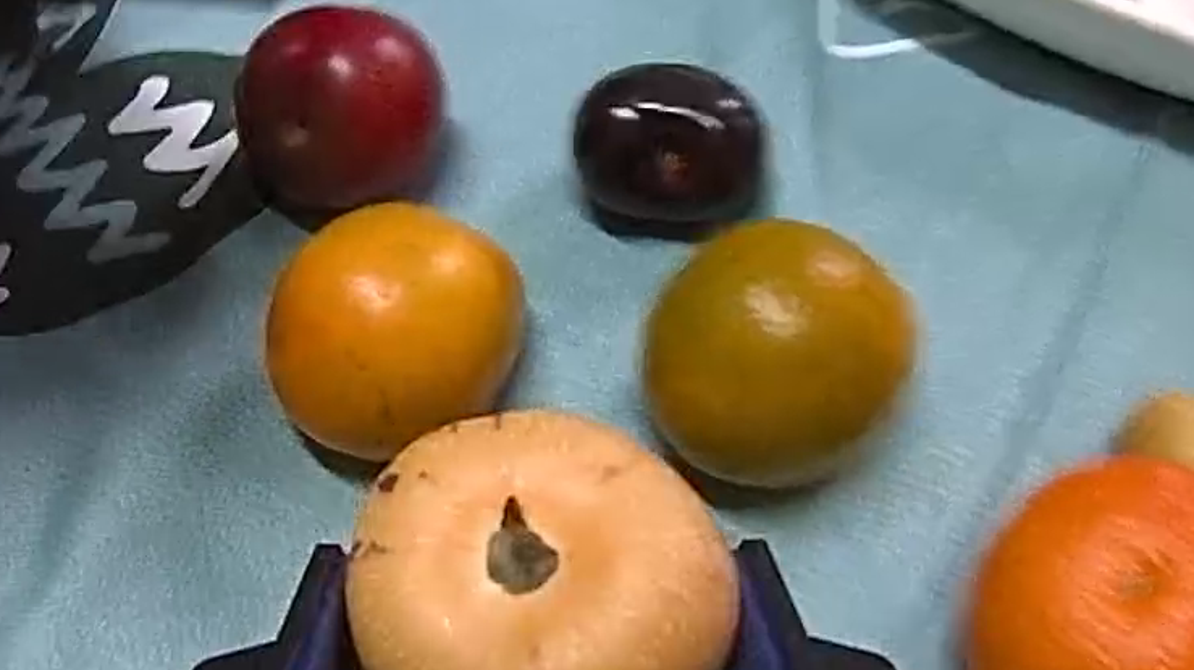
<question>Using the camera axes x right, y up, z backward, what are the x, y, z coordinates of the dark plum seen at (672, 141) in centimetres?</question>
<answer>(2.1, 3.0, -16.9)</answer>
